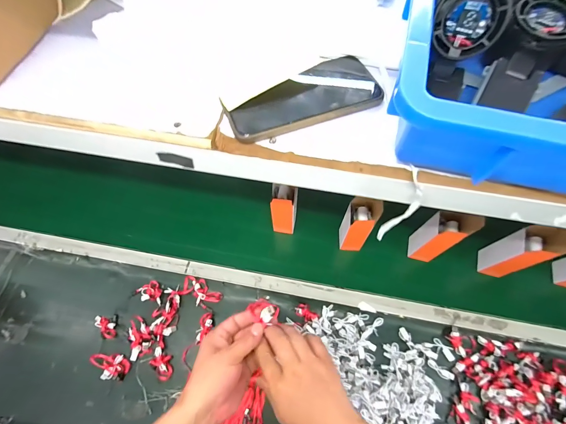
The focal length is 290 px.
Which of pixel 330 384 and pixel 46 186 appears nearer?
pixel 330 384

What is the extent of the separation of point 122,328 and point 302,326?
1.523 feet

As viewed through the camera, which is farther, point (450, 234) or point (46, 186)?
point (46, 186)

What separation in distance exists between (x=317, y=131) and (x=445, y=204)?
152mm

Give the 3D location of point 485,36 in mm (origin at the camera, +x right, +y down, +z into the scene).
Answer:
(163, -141, 232)

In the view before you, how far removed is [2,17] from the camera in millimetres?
322

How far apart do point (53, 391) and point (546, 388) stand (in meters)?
1.151

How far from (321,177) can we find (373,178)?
63mm

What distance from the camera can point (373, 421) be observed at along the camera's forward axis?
568mm

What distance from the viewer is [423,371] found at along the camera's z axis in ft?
2.098

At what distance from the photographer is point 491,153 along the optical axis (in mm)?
214

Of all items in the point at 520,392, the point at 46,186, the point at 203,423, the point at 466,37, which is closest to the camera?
the point at 466,37

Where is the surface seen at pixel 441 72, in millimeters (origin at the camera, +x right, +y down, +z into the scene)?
(147, -128, 266)

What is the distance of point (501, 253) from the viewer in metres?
0.681

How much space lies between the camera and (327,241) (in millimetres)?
884

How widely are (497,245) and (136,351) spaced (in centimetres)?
94.1

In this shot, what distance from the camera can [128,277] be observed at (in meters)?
0.787

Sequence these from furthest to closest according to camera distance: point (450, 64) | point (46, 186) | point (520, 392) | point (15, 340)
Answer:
point (46, 186)
point (15, 340)
point (520, 392)
point (450, 64)

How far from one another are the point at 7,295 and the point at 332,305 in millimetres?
870

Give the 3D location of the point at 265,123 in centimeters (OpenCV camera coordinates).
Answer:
(-1.7, -8.6, 28.7)

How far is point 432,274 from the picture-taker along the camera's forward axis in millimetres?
850

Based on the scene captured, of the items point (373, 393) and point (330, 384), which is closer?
point (330, 384)

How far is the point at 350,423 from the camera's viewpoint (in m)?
0.315
